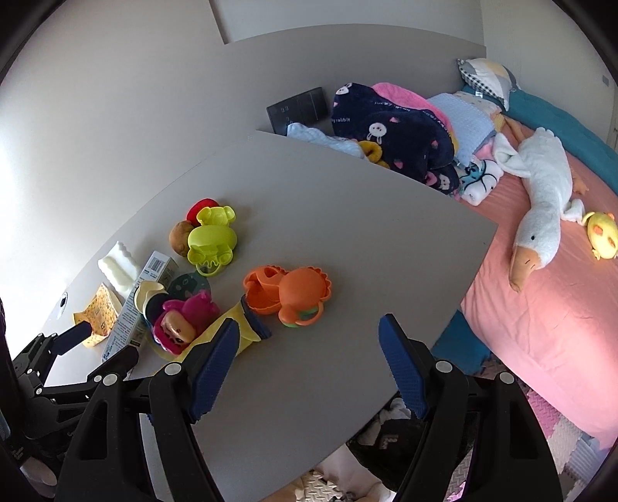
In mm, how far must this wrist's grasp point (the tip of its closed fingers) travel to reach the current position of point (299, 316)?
38

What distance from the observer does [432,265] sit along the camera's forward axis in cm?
19.1

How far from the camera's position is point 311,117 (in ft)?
1.74

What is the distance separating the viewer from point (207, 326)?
0.19m

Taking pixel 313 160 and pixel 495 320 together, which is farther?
pixel 495 320

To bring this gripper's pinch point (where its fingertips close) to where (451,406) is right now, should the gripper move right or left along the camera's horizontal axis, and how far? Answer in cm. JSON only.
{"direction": "right", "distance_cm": 4.3}

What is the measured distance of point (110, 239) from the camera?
0.35 metres

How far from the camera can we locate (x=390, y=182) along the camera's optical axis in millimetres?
264

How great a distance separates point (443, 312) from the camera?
16.5 cm

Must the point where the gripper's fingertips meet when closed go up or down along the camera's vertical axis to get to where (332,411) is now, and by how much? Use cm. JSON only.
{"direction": "down", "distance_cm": 7.0}

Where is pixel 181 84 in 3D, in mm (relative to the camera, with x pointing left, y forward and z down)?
(234, 301, -323)

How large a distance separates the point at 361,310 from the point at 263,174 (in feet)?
0.81

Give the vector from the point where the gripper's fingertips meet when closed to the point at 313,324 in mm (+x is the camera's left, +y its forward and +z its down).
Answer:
(-3, 55, 16)

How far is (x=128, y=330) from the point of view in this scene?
0.18 m

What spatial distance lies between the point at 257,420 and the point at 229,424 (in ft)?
0.08

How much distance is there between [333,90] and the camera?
52.5cm

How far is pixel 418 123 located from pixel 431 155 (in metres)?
0.07

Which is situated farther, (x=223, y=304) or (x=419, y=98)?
(x=419, y=98)

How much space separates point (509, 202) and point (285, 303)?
0.76 m

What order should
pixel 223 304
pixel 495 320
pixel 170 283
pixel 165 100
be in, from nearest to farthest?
pixel 223 304 → pixel 170 283 → pixel 165 100 → pixel 495 320

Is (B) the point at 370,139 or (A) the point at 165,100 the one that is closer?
(A) the point at 165,100

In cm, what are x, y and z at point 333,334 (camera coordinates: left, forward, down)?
(-2.0, 17.6, 5.8)

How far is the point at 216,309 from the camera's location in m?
0.19

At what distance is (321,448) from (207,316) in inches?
5.49

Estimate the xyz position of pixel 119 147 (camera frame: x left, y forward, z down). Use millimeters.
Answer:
(341, 288, -201)

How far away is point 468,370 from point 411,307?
84.9 cm

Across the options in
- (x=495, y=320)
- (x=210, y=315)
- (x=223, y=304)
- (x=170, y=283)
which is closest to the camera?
(x=210, y=315)
